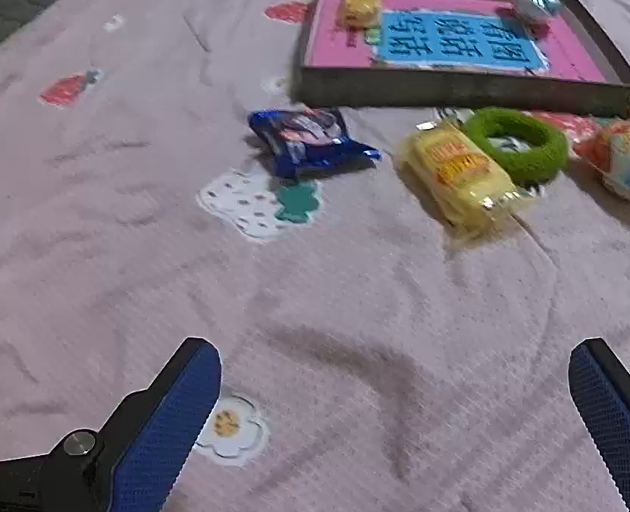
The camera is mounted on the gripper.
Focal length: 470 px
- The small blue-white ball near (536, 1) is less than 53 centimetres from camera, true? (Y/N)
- Y
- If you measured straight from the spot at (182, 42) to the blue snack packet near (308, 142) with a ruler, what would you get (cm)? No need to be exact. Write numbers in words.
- twenty-four centimetres
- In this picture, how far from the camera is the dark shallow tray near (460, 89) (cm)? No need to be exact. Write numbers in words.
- thirty-five centimetres
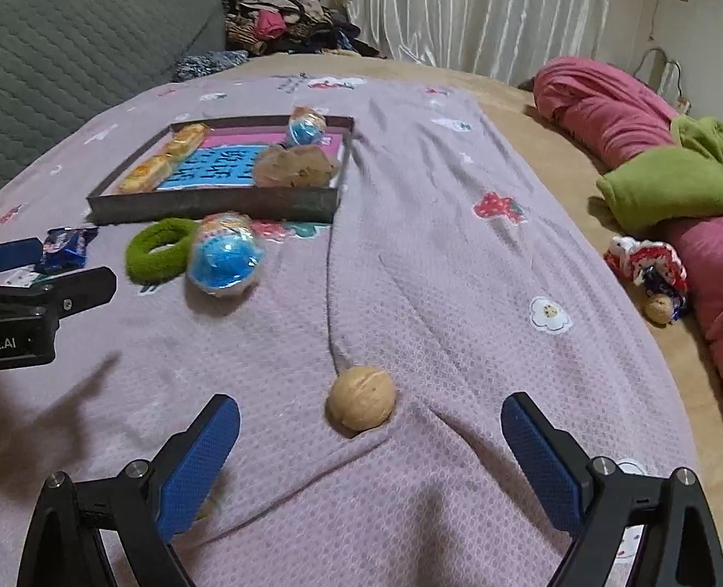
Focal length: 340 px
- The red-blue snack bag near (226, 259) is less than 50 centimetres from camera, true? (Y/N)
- Y
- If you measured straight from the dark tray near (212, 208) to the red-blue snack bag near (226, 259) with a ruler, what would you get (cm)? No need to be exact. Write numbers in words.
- fourteen centimetres
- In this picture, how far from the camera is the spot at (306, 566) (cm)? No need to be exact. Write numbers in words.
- eleven centimetres
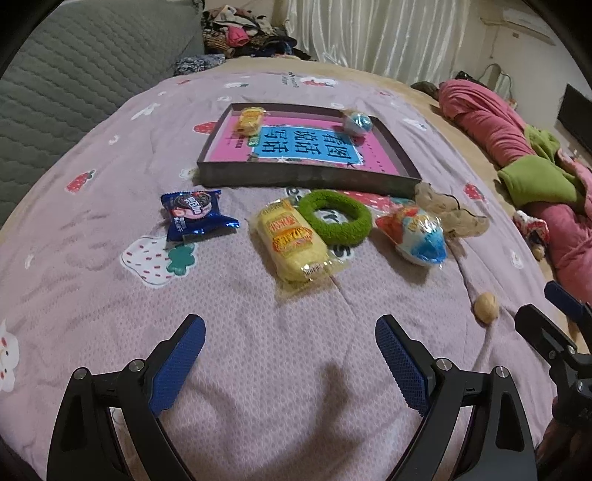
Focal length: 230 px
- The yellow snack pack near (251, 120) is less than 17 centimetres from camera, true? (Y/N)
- N
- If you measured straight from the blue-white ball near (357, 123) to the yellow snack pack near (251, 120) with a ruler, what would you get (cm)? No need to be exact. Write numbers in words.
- eighteen centimetres
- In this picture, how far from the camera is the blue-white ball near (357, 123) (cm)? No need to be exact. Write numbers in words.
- thirty-four centimetres
